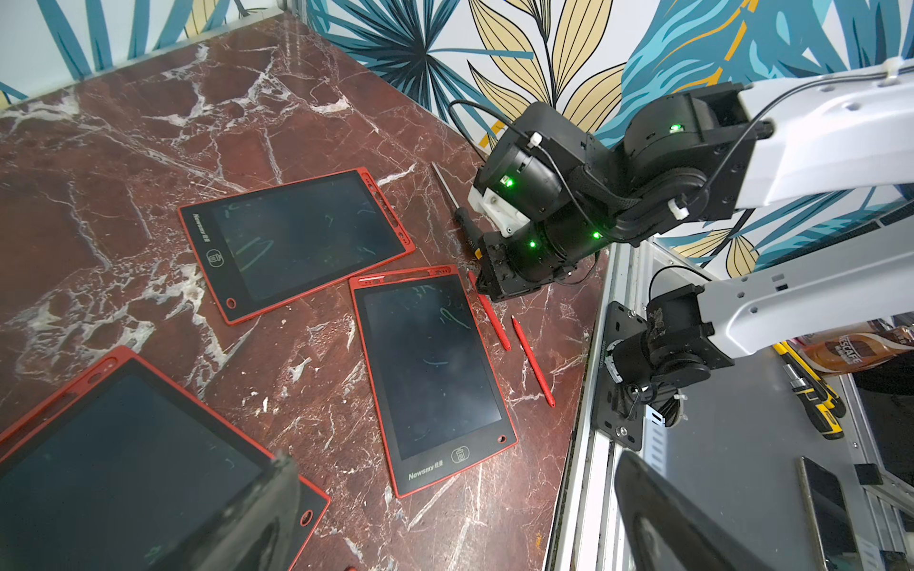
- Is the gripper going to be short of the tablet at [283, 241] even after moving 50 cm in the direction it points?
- no
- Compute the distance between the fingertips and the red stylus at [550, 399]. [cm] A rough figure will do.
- 34 cm
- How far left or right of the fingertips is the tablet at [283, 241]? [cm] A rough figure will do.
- 20 cm left
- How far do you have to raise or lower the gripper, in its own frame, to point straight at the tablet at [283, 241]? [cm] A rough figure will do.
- 4 cm down
